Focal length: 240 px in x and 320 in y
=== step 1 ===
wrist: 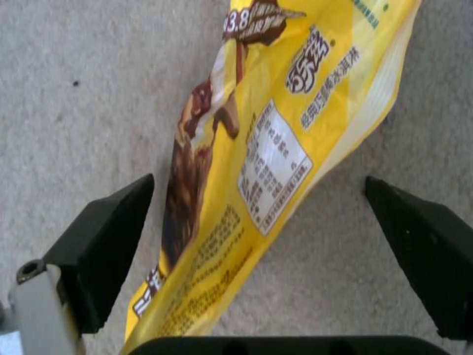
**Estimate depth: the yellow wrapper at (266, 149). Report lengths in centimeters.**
9.3 cm

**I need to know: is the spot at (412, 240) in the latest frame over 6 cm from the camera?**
Yes

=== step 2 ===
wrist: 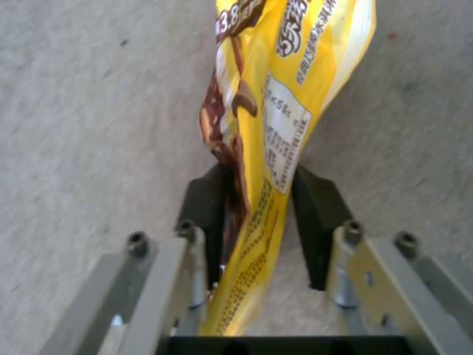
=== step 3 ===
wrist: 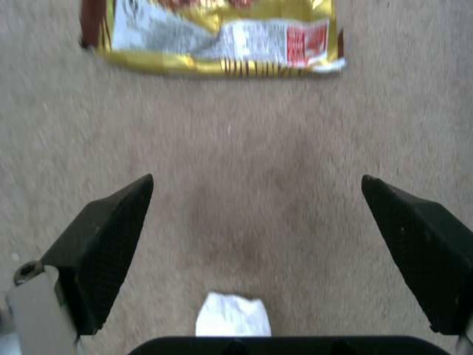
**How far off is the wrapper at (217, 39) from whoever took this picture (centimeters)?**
18.7 cm

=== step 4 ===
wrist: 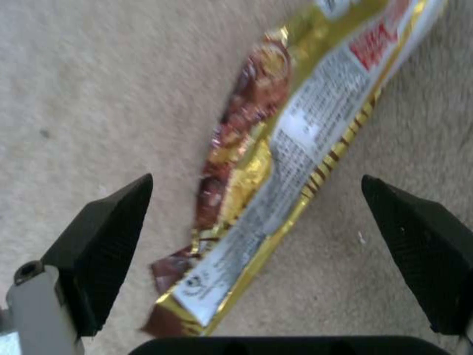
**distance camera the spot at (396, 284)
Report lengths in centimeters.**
13.9 cm

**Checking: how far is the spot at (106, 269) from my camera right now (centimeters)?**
8.3 cm

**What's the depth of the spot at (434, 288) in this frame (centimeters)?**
7.8 cm

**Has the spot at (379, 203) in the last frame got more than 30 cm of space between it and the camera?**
No

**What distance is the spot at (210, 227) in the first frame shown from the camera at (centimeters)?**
8.9 cm

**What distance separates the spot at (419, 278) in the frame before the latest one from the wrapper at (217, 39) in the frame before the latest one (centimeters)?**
16.9 cm

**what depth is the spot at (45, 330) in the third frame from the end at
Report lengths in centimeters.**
14.5 cm

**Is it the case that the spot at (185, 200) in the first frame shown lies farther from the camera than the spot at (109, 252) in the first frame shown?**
Yes

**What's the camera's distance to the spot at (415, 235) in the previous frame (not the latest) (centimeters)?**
8.6 cm

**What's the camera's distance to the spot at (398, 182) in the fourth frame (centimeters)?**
13.8 cm

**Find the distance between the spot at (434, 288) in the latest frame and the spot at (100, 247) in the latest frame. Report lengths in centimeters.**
11.1 cm

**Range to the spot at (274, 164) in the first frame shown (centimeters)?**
9.2 cm

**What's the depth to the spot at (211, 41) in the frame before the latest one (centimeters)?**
18.6 cm

